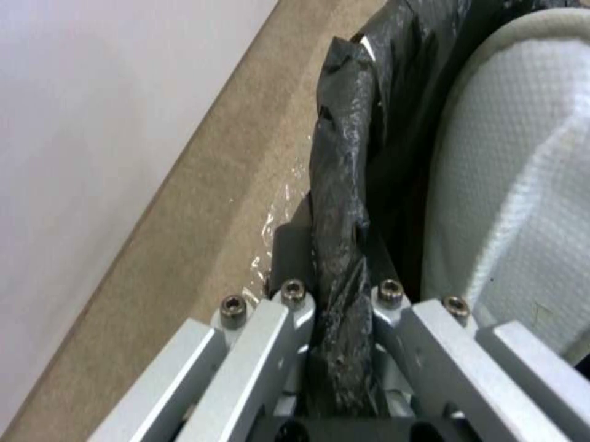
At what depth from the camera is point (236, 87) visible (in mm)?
681

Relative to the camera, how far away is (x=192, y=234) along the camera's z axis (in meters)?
0.531

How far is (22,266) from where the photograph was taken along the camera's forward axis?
1.119 feet

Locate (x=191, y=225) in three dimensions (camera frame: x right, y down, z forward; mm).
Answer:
(-186, 5, 538)

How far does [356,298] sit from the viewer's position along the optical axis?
0.094 m

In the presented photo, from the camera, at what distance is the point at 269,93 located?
0.683 meters

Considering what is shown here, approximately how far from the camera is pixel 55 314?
0.404 metres

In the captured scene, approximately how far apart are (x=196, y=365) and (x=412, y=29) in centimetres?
12.8

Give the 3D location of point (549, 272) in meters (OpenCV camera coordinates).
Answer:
(0.108, 0.016, 0.128)

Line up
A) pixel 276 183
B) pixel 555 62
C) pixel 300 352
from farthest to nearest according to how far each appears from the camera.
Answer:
1. pixel 276 183
2. pixel 555 62
3. pixel 300 352

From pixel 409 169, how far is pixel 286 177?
0.439m

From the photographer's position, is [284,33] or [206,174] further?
[284,33]

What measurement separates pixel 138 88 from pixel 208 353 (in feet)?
1.437

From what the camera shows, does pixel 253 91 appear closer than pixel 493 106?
No

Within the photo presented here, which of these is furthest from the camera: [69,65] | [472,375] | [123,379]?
[123,379]

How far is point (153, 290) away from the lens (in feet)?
1.597

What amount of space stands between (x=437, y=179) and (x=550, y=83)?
2.22 inches

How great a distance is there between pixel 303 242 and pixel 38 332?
17.52 inches

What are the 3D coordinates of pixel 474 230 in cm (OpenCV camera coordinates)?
(8.5, 0.3, 14.4)

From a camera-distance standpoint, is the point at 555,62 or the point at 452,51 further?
the point at 452,51

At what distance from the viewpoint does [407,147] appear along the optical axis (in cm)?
15.9

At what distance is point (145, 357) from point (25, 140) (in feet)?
0.855

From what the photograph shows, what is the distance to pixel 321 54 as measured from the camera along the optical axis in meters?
0.752
